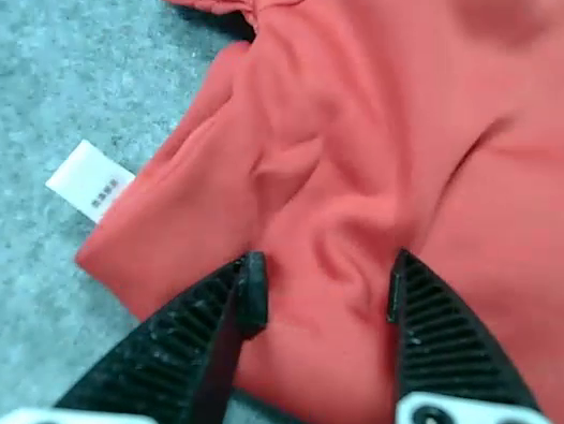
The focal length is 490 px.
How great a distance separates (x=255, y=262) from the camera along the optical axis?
128mm

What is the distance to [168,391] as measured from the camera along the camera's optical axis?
0.087 meters

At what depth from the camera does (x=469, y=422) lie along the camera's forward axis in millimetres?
75

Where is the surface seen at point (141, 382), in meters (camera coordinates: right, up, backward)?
(-0.025, -0.030, -0.088)

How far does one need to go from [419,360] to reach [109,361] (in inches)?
2.25

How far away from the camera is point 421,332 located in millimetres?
98

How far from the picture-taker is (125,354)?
0.307ft

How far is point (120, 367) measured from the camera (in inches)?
3.58

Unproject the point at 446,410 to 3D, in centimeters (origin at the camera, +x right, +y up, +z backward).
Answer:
(2.5, -3.1, -7.7)

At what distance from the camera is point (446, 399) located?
79 mm

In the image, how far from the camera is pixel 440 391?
85 mm

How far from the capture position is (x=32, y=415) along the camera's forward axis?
75mm

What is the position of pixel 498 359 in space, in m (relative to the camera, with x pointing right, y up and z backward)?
(0.039, -0.027, -0.091)
